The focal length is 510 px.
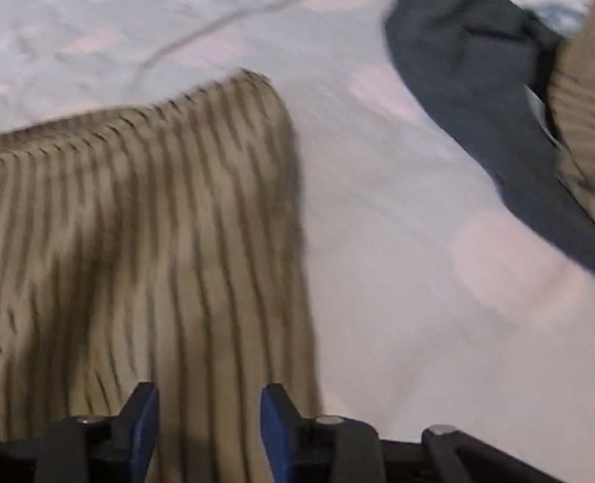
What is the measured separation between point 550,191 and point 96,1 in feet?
2.055

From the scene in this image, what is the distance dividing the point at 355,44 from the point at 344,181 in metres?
0.182

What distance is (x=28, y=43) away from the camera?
0.555 m

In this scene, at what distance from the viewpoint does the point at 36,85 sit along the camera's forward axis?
45.3cm

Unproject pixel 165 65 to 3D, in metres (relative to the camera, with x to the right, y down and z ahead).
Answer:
(-0.112, -0.157, 0.429)

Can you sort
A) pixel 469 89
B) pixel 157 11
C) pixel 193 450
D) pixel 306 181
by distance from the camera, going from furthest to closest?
1. pixel 157 11
2. pixel 469 89
3. pixel 306 181
4. pixel 193 450

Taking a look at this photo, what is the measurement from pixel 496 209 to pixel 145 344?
7.63 inches

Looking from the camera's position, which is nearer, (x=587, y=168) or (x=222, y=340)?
(x=222, y=340)

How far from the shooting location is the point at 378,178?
29.5cm

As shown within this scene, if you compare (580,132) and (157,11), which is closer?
(580,132)

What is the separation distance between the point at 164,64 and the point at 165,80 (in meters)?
0.034

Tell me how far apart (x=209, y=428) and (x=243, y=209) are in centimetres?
11.4

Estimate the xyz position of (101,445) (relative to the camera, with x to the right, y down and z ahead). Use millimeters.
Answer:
(-35, 38, 85)

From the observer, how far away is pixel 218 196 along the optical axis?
0.837ft

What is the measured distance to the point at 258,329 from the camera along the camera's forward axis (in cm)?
20.4

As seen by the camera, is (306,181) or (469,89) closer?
(306,181)

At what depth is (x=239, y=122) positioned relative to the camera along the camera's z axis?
0.311m

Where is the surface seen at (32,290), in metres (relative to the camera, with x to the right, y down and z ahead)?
(-0.121, 0.022, 0.215)

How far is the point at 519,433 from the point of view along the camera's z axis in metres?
0.183

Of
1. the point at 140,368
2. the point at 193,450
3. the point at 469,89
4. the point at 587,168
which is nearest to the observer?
the point at 193,450

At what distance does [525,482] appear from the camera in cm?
7.2

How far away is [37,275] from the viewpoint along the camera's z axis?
0.224m

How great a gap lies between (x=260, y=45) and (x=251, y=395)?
1.118 ft
